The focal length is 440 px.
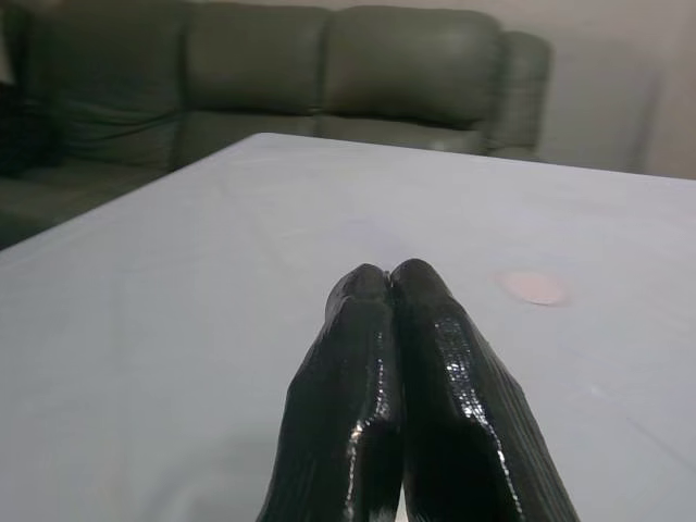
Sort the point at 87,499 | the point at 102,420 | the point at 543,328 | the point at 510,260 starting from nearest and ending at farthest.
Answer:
1. the point at 87,499
2. the point at 102,420
3. the point at 543,328
4. the point at 510,260

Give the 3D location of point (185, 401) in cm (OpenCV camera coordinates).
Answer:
(-7.2, 6.5, 19.7)

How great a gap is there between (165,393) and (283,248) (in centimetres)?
16.3

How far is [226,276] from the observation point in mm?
300

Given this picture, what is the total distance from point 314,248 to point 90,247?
166mm

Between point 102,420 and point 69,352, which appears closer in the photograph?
point 102,420

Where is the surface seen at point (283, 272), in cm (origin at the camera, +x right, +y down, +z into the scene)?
(-4.5, 1.2, 31.1)

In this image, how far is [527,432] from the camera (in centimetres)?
6.1

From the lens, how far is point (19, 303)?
259mm

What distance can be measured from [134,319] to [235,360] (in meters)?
0.071

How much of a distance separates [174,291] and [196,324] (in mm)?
41

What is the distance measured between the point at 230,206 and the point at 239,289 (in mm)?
160

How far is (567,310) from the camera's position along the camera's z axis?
0.285m

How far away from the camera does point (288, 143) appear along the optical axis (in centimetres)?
87.4

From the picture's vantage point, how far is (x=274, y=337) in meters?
0.243

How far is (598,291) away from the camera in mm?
310

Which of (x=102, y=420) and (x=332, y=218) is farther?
(x=332, y=218)

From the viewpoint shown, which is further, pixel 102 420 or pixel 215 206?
pixel 215 206

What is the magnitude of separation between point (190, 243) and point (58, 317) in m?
0.113

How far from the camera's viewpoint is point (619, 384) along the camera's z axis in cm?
22.4

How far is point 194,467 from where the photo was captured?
16.7 cm

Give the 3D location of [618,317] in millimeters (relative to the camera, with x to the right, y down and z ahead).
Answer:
(173, 40, 283)

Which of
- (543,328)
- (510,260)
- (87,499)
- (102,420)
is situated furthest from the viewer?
(510,260)
